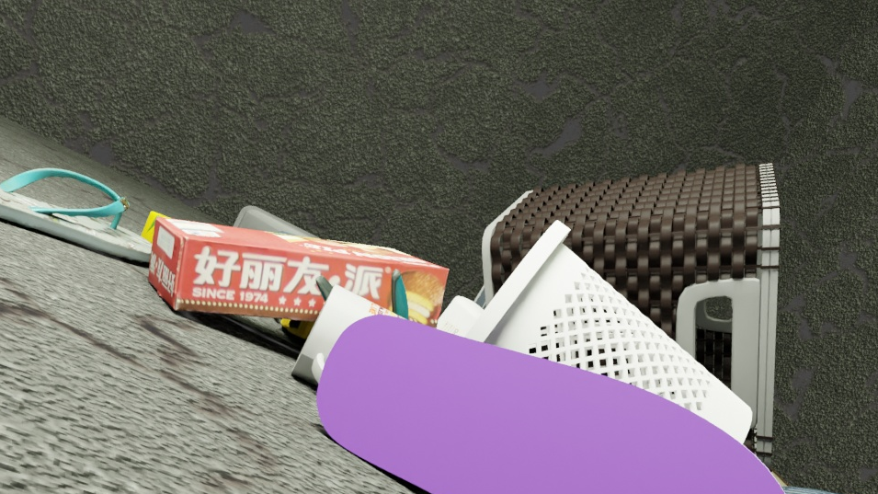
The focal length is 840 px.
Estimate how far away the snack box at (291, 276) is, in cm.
72.7
